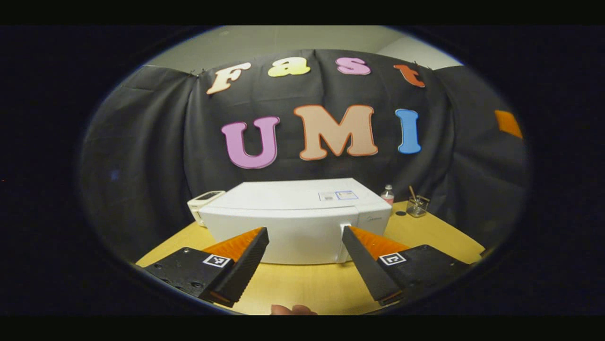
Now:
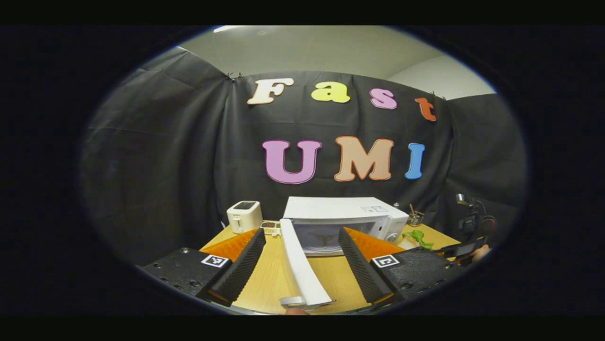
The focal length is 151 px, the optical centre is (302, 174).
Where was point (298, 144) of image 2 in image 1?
[255, 122]
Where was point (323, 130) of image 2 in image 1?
[282, 105]
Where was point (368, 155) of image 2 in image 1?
[341, 125]
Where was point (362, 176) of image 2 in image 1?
[337, 152]
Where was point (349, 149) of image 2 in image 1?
[313, 120]
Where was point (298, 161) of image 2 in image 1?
[258, 141]
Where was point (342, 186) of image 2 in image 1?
[314, 166]
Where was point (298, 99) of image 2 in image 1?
[254, 80]
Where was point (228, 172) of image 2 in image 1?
[196, 164]
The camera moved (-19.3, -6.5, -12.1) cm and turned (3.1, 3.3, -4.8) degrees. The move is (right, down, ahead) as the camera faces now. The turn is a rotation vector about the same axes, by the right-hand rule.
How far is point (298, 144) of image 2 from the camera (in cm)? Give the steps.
Same point in image 1: (255, 122)
Lens distortion: too large to triangulate
Estimated depth ≈ 71.7 cm
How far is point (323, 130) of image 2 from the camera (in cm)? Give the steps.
Same point in image 1: (282, 105)
Lens distortion: too large to triangulate
Estimated depth ≈ 69.9 cm
